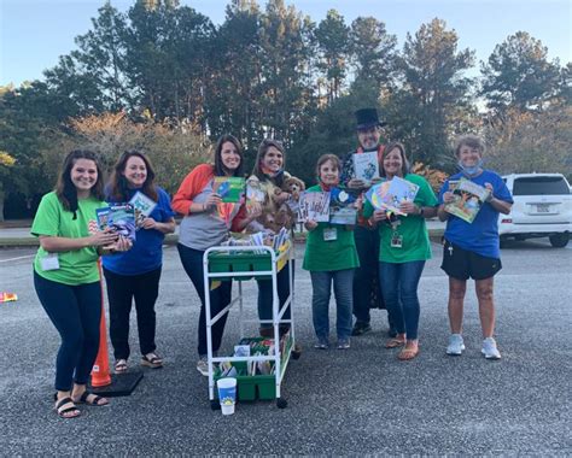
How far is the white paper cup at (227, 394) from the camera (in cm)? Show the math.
Edges: (227, 377), (227, 415)
Physical size ≈ 26.7 cm
Apparent size = 415 − 377 = 38 px
Focal length ≈ 480 px
Distance from the camera = focal length × physical size / apparent size = 480 × 26.7 / 38 = 337.3 cm
